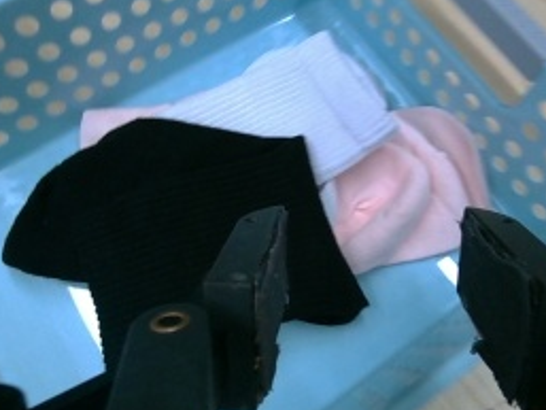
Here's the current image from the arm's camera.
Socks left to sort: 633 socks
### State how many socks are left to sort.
633 socks

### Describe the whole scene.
A light blue plastic basket holds black, white and pink socks piled together. The dark jaws of a gripper reach in from the bottom and right of the view.

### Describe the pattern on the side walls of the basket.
The walls are covered with rows of small round holes.

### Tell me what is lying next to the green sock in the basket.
No sock is green; they're black, white and pink.

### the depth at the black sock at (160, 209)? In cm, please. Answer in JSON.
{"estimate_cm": 20.3}

